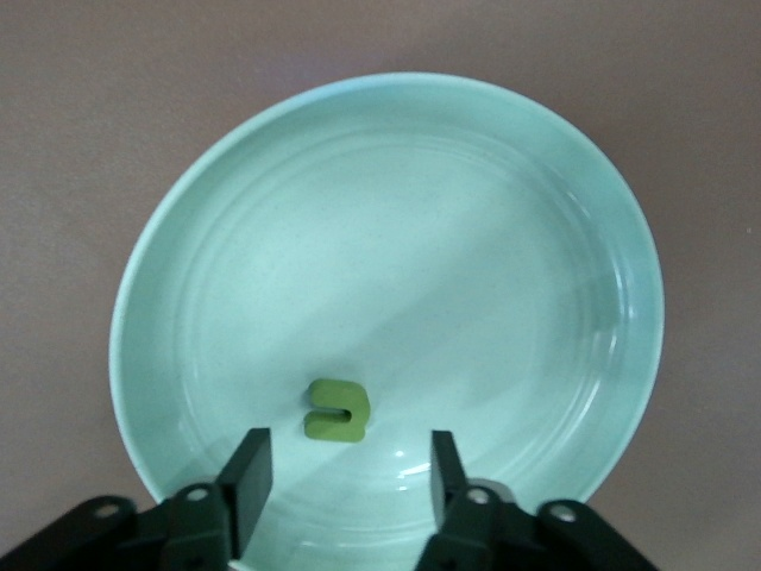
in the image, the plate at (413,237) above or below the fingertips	Above.
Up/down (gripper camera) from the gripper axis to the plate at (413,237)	Up.
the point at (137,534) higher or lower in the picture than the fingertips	Lower.
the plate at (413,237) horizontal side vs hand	Right.
